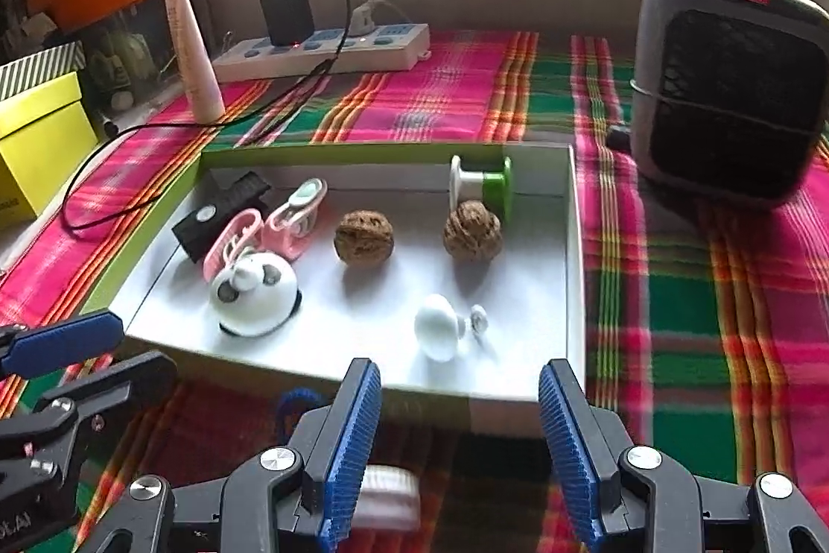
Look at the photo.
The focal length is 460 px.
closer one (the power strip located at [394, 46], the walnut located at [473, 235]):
walnut
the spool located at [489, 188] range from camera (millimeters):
230
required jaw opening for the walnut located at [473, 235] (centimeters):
2.7
